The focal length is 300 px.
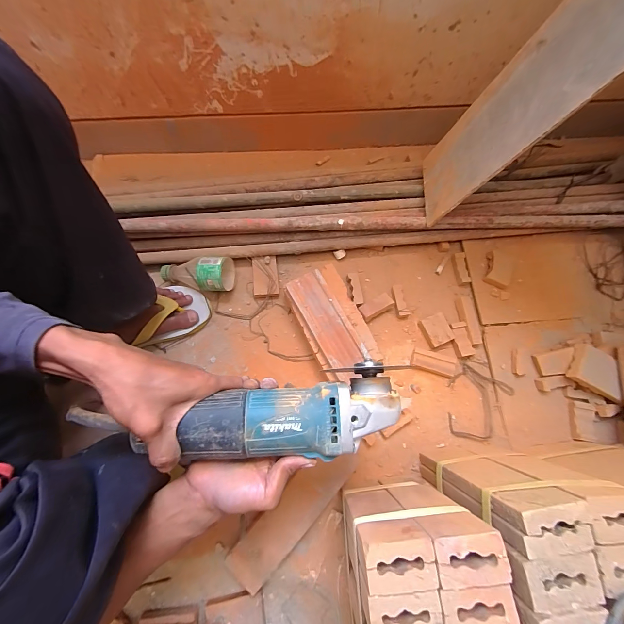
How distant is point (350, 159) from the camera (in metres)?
0.624

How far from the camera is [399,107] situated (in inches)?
22.61

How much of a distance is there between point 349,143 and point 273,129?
0.546ft

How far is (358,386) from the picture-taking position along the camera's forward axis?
287 mm

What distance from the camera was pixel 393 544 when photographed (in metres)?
0.265

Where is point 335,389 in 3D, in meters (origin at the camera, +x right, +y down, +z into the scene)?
(0.021, 0.071, 0.272)

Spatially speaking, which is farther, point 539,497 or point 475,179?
point 475,179

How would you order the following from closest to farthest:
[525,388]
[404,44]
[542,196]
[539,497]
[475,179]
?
1. [539,497]
2. [475,179]
3. [404,44]
4. [525,388]
5. [542,196]

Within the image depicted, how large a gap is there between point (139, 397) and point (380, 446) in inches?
15.59

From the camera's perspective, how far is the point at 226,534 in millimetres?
453

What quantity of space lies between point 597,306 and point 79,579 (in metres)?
0.804

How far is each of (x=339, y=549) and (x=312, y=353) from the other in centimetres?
29.9

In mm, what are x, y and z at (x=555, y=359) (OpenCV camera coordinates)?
(424, 82, 518)

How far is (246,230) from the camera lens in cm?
52.8

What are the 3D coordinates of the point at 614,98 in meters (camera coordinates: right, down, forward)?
(0.611, -0.431, 0.600)

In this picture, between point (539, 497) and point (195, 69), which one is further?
point (195, 69)

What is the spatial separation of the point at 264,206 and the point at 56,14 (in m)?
0.362

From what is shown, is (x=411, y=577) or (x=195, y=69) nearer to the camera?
(x=411, y=577)

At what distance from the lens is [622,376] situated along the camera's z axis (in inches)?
18.99

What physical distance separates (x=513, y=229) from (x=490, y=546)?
0.535m

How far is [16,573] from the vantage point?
0.133 meters

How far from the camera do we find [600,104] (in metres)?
0.607

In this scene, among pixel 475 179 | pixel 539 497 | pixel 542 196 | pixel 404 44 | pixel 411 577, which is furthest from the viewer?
pixel 542 196
